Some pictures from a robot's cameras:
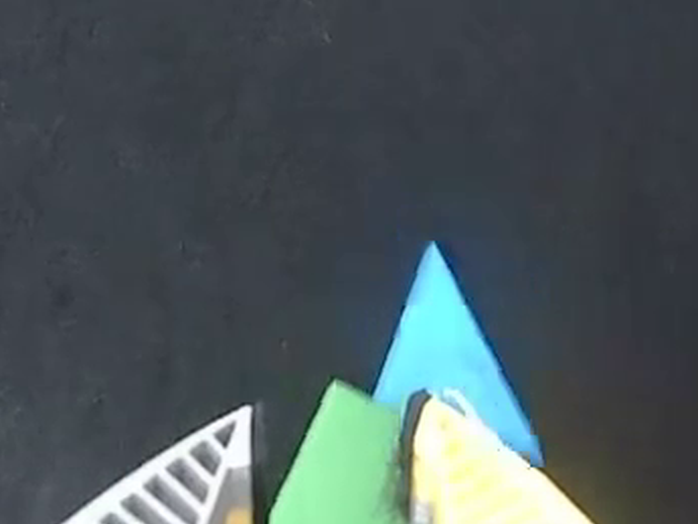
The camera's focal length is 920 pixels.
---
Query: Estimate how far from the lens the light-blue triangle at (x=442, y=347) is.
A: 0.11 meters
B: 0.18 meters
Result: B
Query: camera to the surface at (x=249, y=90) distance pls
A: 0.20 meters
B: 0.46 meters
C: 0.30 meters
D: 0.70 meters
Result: A
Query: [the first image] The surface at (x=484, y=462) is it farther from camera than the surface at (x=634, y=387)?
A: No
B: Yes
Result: A
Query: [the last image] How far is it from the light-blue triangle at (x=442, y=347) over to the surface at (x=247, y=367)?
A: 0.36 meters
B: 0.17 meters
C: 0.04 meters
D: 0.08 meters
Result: C
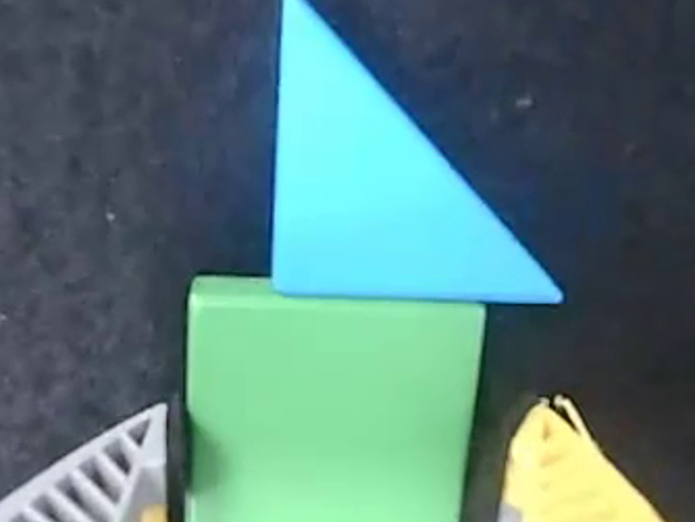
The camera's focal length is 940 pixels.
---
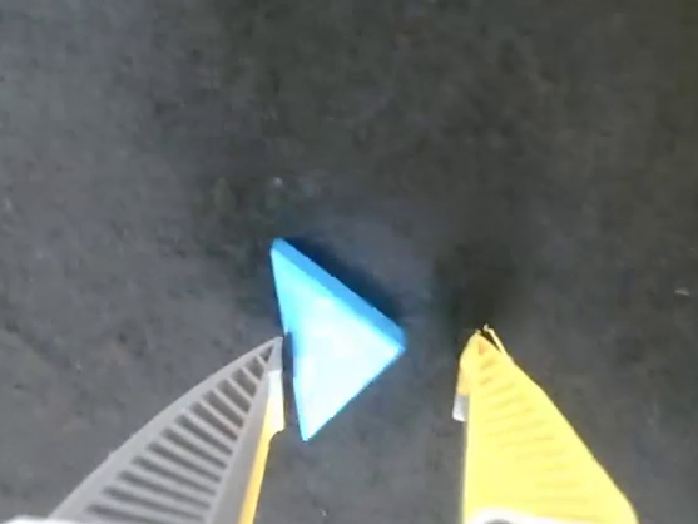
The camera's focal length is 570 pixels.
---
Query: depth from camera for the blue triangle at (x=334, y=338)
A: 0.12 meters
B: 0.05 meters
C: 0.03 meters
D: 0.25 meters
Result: A
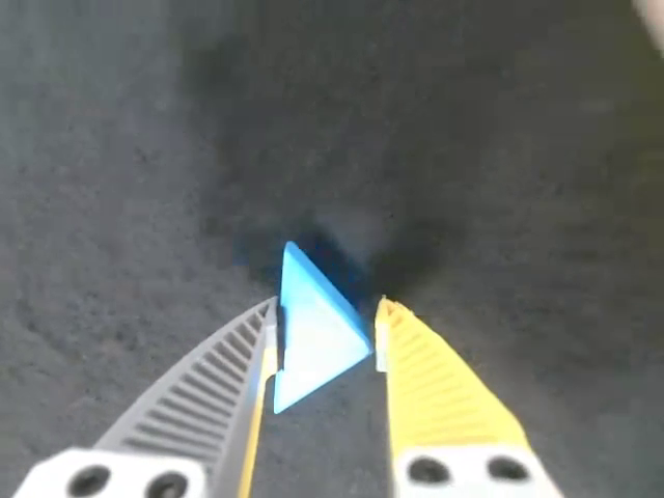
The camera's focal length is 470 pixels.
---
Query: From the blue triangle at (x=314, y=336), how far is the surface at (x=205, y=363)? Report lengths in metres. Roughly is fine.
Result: 0.03 meters
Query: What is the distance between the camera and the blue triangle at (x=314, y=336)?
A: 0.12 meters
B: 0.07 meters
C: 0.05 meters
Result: A
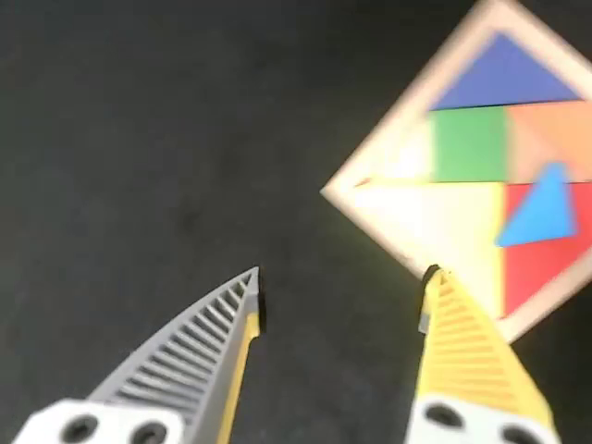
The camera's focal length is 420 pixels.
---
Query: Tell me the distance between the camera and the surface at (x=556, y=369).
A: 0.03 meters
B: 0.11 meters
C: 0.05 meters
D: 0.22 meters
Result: D
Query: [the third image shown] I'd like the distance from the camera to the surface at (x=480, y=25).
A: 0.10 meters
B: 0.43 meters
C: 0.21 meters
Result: A
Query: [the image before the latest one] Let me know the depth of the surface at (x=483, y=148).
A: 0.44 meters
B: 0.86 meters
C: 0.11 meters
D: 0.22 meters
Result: C
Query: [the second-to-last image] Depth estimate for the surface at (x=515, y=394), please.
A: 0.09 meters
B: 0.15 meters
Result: B
